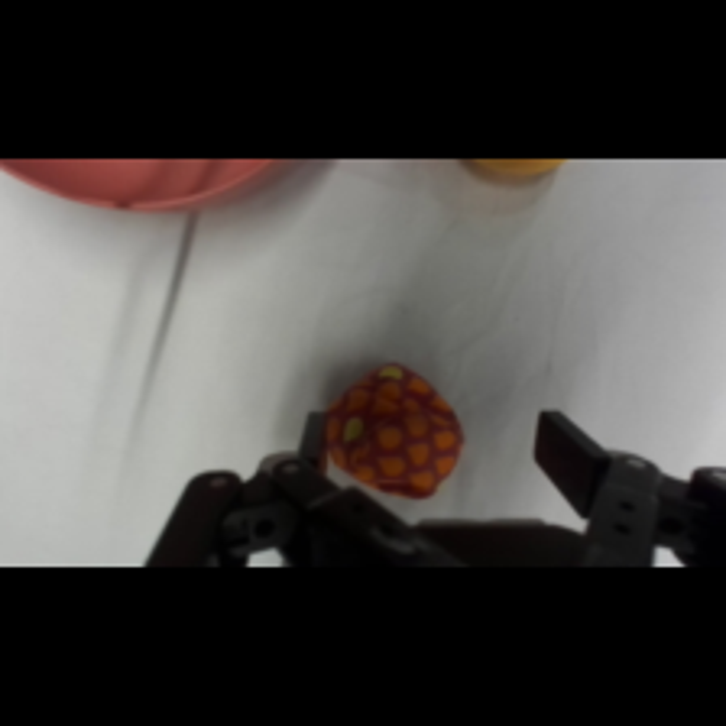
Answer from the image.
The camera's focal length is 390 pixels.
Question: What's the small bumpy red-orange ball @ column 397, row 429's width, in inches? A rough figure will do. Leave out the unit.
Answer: 2

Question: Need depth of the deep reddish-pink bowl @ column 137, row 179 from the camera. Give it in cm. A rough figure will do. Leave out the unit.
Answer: 19

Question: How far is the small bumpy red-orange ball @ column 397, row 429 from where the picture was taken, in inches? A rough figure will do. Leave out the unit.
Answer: 7

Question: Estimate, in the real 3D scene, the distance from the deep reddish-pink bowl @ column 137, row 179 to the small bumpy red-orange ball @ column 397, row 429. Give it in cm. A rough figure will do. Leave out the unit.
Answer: 17

